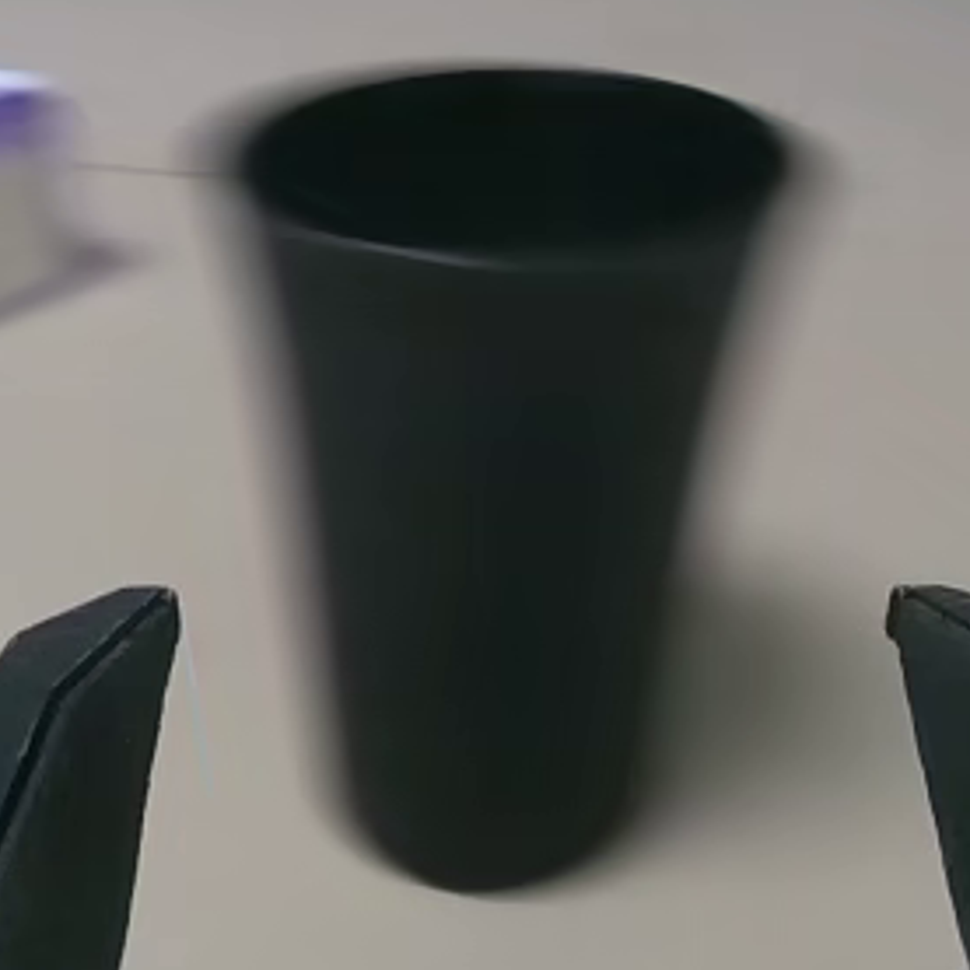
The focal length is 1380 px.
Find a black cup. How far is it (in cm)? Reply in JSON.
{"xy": [562, 362], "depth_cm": 16.7}
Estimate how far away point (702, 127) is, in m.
0.205
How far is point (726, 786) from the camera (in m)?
0.240
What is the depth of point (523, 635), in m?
0.192
